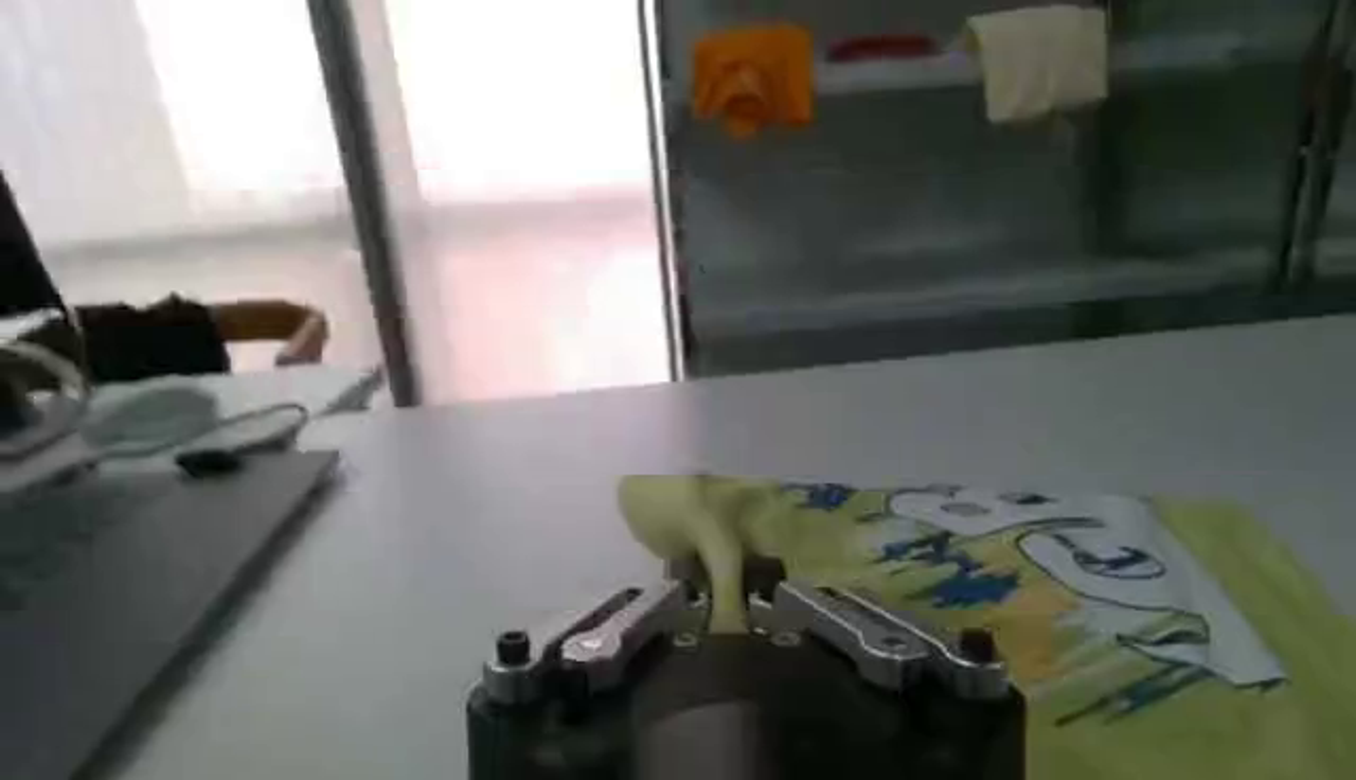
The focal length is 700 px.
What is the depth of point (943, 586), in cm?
30.4
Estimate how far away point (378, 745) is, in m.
0.24
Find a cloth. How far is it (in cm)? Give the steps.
Pixel: (751, 64)
Opposite edges: (693, 80), (812, 80)
Size in the image = 812 - 693 = 119 px
Physical size ≈ 18.0 cm
Distance = focal length * physical size / size in the image = 700 * 18.0 / 119 = 105.9 cm
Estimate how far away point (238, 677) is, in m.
0.29
